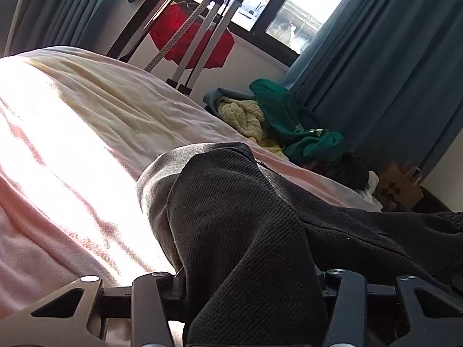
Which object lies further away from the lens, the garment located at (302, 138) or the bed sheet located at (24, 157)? The garment.
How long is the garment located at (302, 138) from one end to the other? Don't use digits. Fifty-one centimetres.
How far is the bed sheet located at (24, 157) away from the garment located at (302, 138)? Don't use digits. One hundred forty centimetres.
